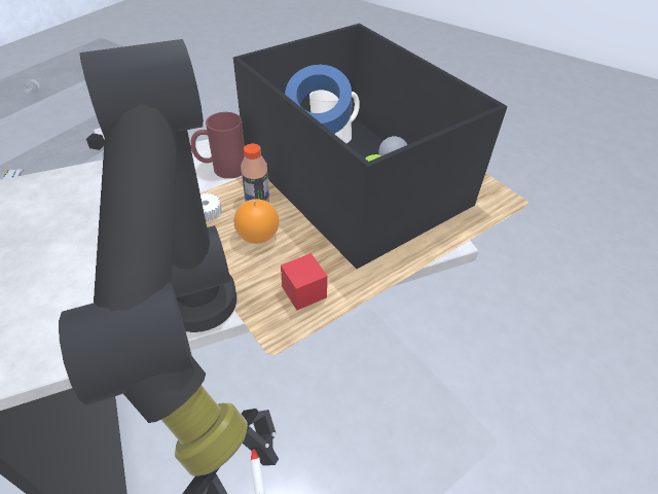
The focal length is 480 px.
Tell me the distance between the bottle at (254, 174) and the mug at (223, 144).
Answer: 11.5 centimeters
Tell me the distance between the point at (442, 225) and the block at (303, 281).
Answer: 32.4 centimeters
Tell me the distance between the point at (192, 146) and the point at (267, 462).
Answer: 65.0 centimeters
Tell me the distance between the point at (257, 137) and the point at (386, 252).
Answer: 34.6 centimeters
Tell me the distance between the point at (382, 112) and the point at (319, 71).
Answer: 26.3 centimeters
